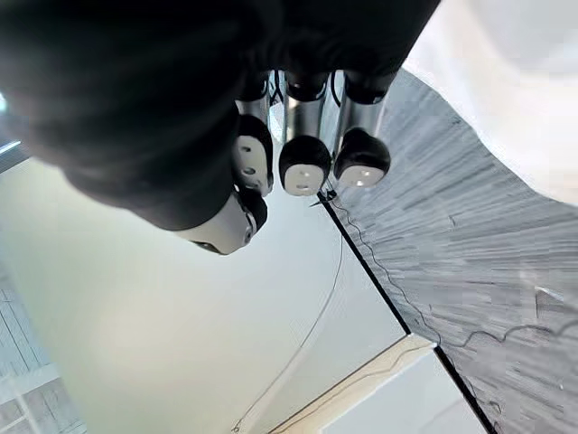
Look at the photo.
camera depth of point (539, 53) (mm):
160
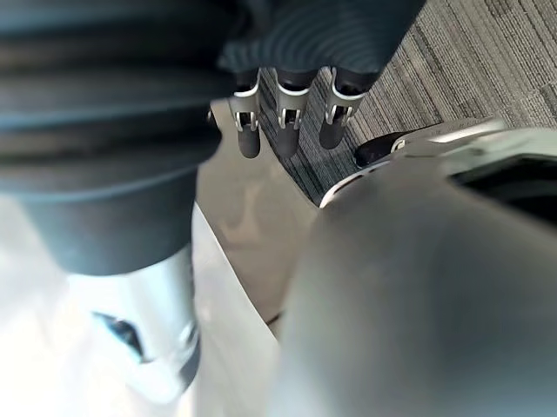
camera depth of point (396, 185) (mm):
138
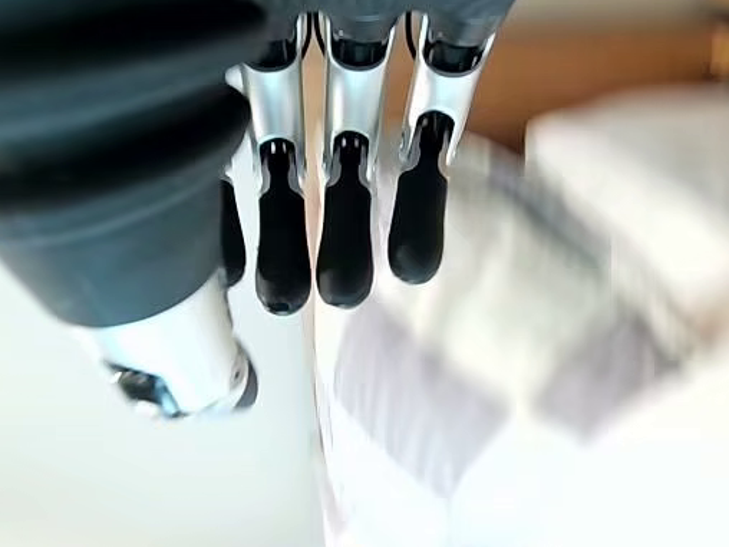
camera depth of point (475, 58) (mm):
117
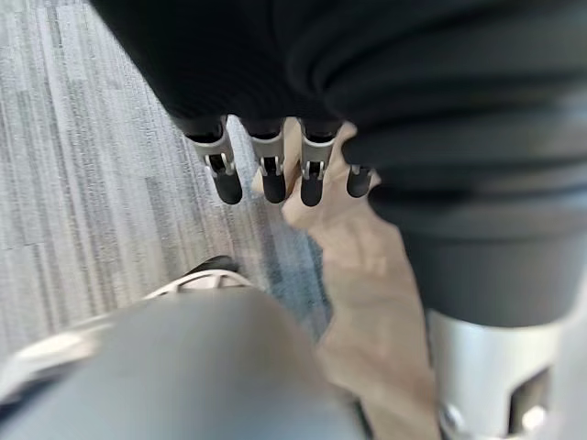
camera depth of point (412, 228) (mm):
62
